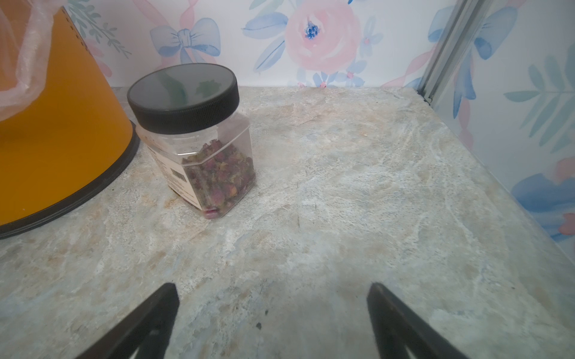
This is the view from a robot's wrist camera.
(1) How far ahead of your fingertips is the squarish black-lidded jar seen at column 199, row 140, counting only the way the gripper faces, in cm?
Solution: It's 8.8 cm.
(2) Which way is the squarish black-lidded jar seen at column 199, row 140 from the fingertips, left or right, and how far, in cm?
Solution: Probably 6.0 cm to the left.
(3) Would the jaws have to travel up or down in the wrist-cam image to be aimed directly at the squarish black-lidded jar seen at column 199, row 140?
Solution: Move up in the image.
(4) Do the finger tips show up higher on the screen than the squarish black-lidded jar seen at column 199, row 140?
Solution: No.
